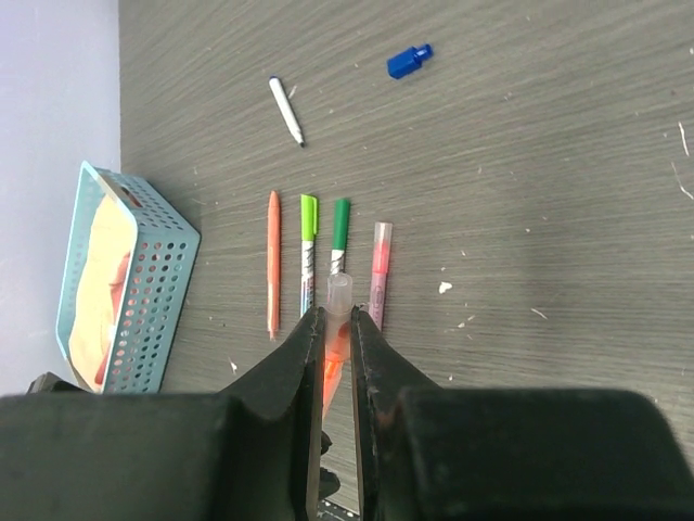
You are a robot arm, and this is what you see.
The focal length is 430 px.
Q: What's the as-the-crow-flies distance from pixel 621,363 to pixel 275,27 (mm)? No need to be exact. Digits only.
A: 409
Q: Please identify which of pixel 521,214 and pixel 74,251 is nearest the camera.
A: pixel 521,214
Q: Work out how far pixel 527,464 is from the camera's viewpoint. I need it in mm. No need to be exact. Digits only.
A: 31
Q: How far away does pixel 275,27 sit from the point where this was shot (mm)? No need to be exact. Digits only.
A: 420
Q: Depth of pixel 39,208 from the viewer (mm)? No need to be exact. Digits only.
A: 661
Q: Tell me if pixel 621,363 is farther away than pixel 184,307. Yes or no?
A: No.
